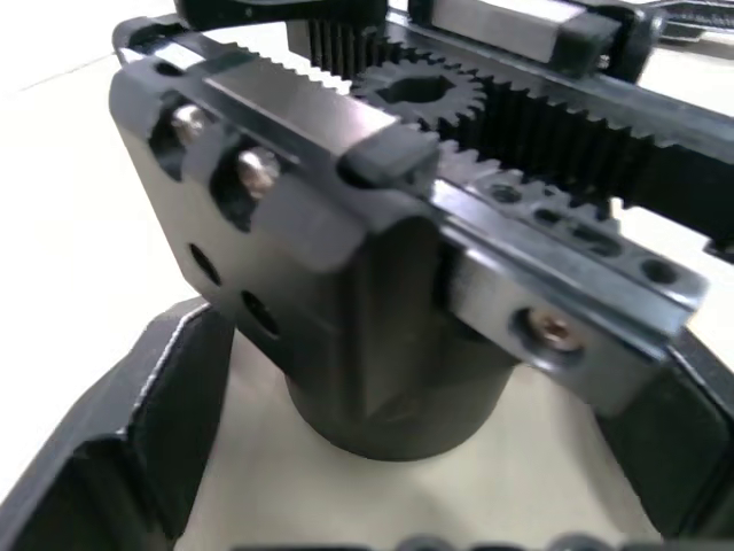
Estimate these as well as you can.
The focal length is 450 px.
Q1. Please tell me the depth of the spot at pixel (118, 49) as seen from the camera.
A1. It's roughly 6.5 centimetres from the lens.

Q2. Let me know the depth of the spot at pixel (473, 40).
A2. I'd estimate 6.7 centimetres.

Q3. please estimate depth for the spot at pixel (270, 470)
A3. Estimated at 8.3 centimetres.

Q4. which is nearer, the spot at pixel (451, 68) or the spot at pixel (290, 455)
A4. Should be the spot at pixel (451, 68).

